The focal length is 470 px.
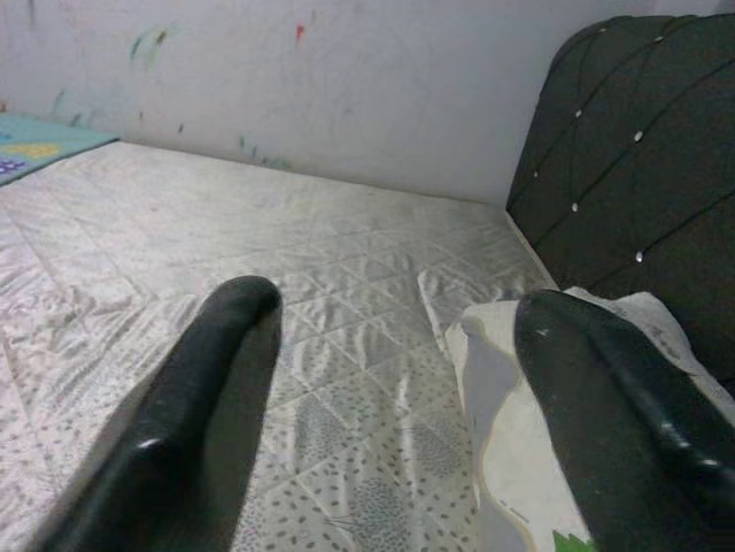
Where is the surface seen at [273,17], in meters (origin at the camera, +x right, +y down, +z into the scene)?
(-0.267, -0.671, 1.210)

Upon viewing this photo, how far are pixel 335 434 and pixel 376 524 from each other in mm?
119

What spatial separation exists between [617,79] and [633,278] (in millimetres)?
411

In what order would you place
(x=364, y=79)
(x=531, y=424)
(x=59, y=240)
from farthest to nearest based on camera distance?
(x=364, y=79) > (x=59, y=240) > (x=531, y=424)

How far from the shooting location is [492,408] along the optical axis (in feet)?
1.679

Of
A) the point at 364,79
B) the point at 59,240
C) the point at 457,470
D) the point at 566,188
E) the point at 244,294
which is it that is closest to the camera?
the point at 244,294

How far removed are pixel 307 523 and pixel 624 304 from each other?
52.3 cm

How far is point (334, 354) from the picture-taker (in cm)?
68.7

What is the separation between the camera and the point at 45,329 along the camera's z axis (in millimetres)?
620

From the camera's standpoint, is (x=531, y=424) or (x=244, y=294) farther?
(x=531, y=424)

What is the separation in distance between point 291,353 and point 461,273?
1.490 feet

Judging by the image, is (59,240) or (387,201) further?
(387,201)

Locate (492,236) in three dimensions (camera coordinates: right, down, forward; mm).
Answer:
(295, -99, 1190)

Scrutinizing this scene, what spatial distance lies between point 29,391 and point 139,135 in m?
1.028

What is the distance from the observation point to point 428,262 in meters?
1.005

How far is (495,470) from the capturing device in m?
0.451

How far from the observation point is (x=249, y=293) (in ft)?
0.294

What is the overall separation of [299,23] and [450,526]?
3.953 feet

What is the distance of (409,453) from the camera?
558 millimetres

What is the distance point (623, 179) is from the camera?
2.756 ft

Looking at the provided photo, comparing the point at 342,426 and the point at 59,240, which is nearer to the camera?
the point at 342,426

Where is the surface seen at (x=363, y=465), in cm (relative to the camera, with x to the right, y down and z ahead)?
(-1.4, 21.5, 52.8)

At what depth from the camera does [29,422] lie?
1.622 ft
